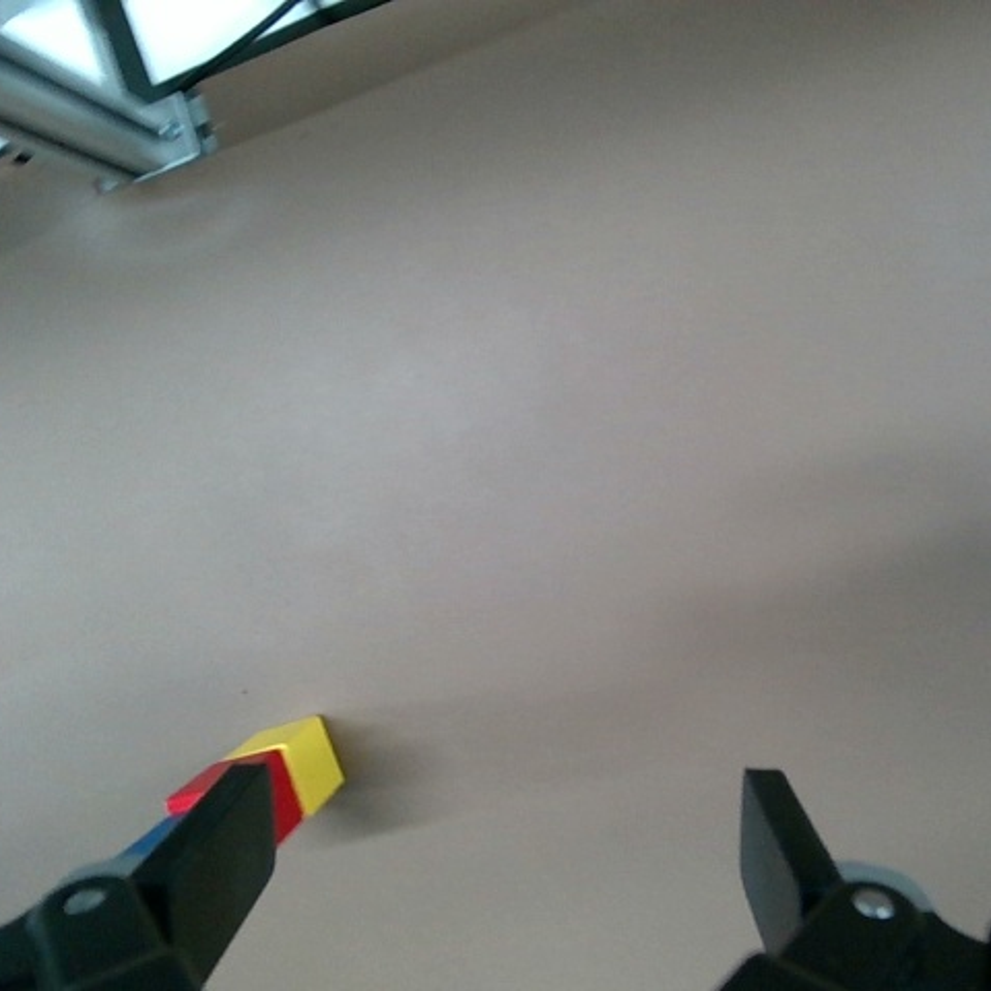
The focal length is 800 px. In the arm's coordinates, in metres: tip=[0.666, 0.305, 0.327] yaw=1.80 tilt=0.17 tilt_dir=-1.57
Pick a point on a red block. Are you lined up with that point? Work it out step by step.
Red block: pixel (288, 797)
Spot straight below the gripper: (634, 553)
Gap right in the image ≈ -0.203 m
Gap up in the image ≈ -0.141 m
Image right, in the arm's axes = (cos(yaw), sin(yaw)) = (cos(1.80), sin(1.80)) = (-0.227, 0.974)
Image up, in the arm's axes = (-sin(yaw), cos(yaw)) = (-0.974, -0.227)
Move = gap right * image right + gap up * image up = -0.203 * (-0.227, 0.974) + (-0.141) * (-0.974, -0.227) = (0.183, -0.166) m
Target = tip + move = (0.666, 0.305) + (0.183, -0.166) = (0.849, 0.139) m
Length of the move = sqrt(0.183^2 + (-0.166)^2) = 0.247 m
Lined up (within 0.02 m)? 0.247 >= 0.02, so no
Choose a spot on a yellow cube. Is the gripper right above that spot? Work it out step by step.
Yellow cube: pixel (310, 758)
Spot straight below the gripper: (634, 553)
Gap right in the image ≈ -0.205 m
Gap up in the image ≈ -0.132 m
Image right, in the arm's axes = (cos(yaw), sin(yaw)) = (cos(1.80), sin(1.80)) = (-0.227, 0.974)
Image up, in the arm's axes = (-sin(yaw), cos(yaw)) = (-0.974, -0.227)
Move = gap right * image right + gap up * image up = -0.205 * (-0.227, 0.974) + (-0.132) * (-0.974, -0.227) = (0.175, -0.170) m
Target = tip + move = (0.666, 0.305) + (0.175, -0.170) = (0.841, 0.135) m
Length of the move = sqrt(0.175^2 + (-0.170)^2) = 0.244 m
Lined up (within 0.02 m)? 0.244 >= 0.02, so no
